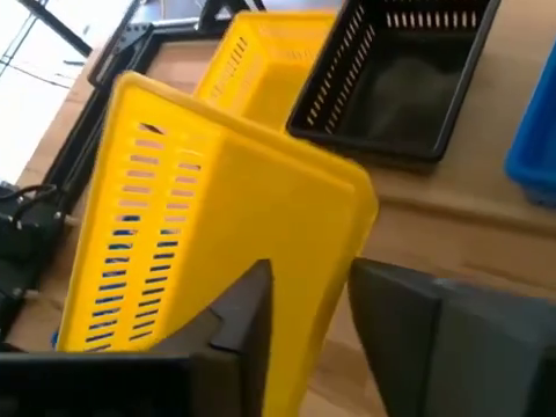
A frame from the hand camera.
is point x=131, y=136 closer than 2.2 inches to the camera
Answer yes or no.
No.
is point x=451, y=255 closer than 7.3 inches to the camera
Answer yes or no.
No.
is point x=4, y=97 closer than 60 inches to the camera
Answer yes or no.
No.
